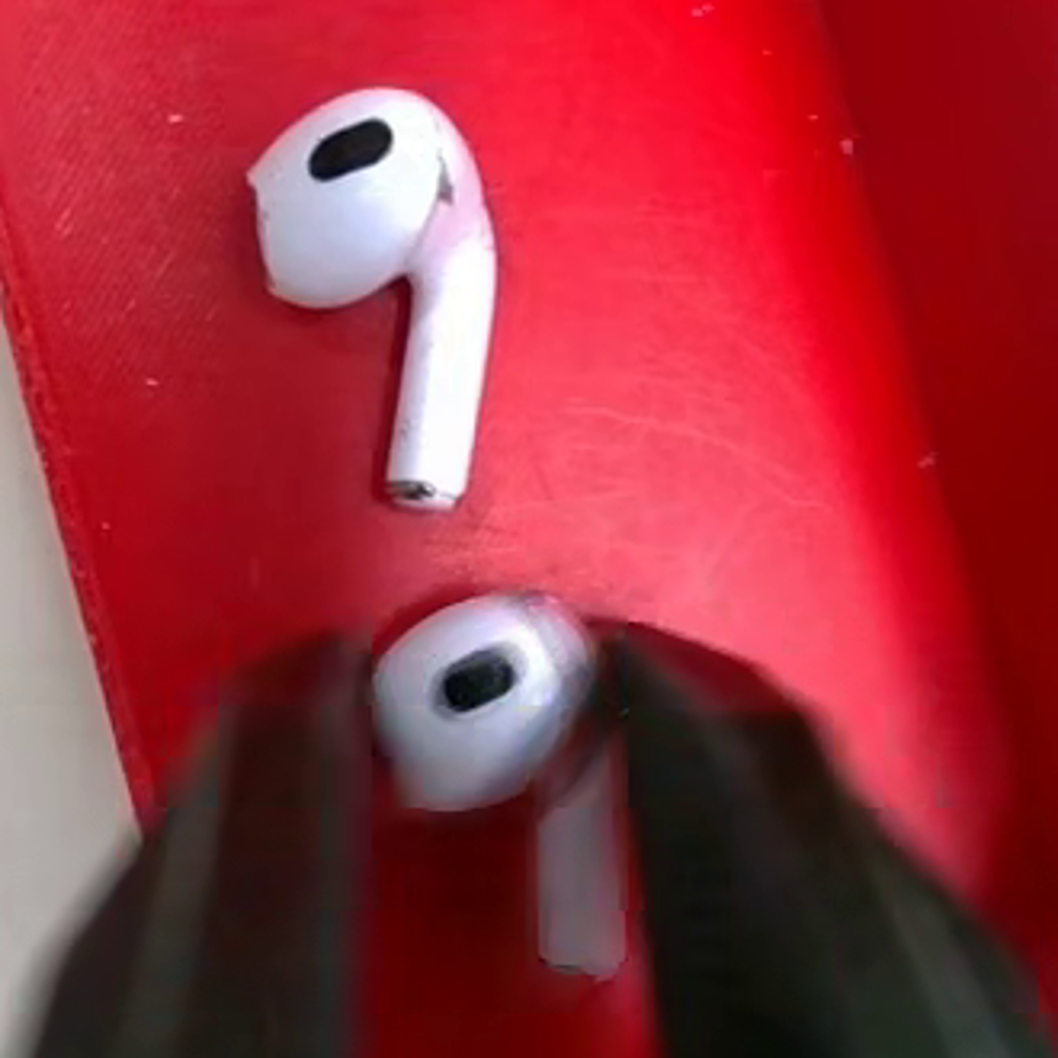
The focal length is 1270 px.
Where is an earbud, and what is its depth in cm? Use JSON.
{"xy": [370, 197], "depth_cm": 10.0}
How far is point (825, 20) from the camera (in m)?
0.117
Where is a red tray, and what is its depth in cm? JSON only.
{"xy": [848, 415], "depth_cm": 11.5}
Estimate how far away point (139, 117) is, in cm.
10.7
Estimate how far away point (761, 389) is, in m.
0.114
